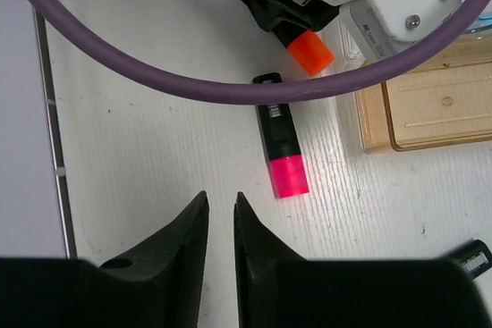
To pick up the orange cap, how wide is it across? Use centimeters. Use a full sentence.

Side to side, the width of the orange cap is about 3.2cm.

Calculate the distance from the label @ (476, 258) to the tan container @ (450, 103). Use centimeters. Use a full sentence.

The real-world distance between the label and the tan container is approximately 13.0cm.

